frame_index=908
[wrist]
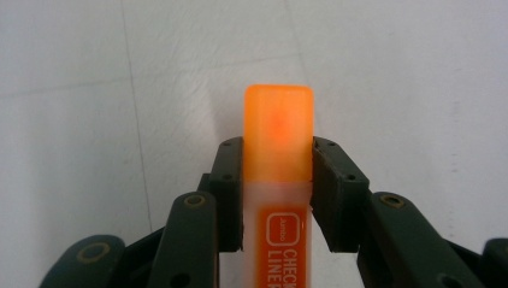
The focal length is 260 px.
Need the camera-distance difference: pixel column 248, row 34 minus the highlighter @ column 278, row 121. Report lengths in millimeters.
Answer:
~52 millimeters.
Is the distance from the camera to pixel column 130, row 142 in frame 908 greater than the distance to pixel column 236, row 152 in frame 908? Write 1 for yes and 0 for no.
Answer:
1
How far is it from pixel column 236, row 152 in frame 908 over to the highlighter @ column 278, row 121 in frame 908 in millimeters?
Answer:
~19 millimeters.
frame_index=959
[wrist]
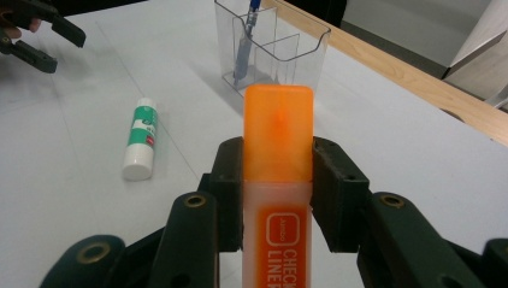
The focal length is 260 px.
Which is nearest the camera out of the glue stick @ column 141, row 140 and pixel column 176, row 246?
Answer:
Pixel column 176, row 246.
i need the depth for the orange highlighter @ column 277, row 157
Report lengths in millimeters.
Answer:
~95 millimeters.
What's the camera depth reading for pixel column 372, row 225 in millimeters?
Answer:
~67 millimeters.
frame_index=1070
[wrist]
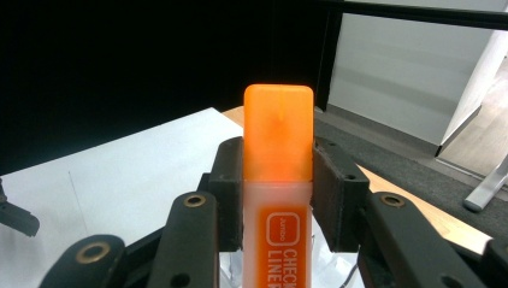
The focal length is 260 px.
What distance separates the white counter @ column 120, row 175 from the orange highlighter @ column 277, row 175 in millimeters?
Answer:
~382 millimeters.
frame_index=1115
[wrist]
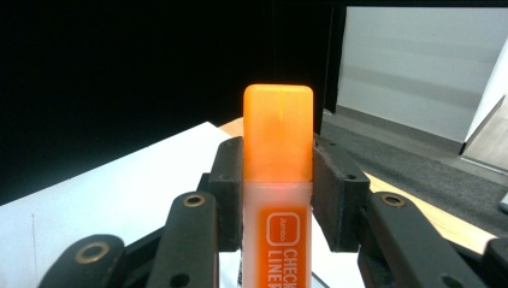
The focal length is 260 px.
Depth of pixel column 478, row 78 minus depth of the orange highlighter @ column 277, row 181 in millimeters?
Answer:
~1084 millimeters.
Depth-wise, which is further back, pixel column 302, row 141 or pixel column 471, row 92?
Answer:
Pixel column 471, row 92.
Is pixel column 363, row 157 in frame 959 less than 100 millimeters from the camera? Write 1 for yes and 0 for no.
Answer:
0
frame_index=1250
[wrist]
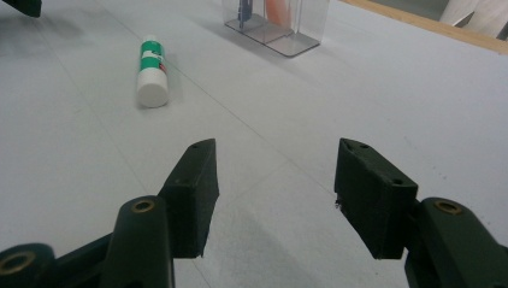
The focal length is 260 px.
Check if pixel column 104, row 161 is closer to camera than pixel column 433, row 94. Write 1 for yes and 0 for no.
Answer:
1
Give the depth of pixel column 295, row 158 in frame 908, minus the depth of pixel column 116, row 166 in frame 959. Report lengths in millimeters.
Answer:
-166 millimeters.
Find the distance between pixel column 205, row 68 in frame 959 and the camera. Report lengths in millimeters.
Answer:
~381 millimeters.
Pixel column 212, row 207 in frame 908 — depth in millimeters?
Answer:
~68 millimeters.
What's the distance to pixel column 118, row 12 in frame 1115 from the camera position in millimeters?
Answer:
~776 millimeters.
